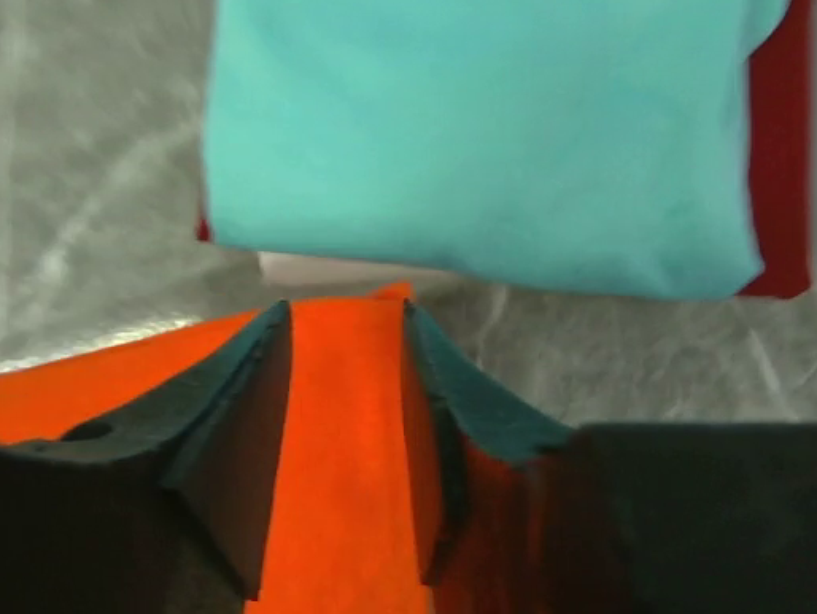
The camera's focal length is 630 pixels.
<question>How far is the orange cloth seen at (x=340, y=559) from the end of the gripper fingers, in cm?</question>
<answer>The orange cloth seen at (x=340, y=559) is 18.4 centimeters away.</answer>
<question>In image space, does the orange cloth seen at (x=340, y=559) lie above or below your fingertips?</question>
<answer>The orange cloth seen at (x=340, y=559) appears below the fingertips in the frame.</answer>
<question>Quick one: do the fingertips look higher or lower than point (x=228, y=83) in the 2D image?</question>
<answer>The fingertips are lower in the 2D image.</answer>
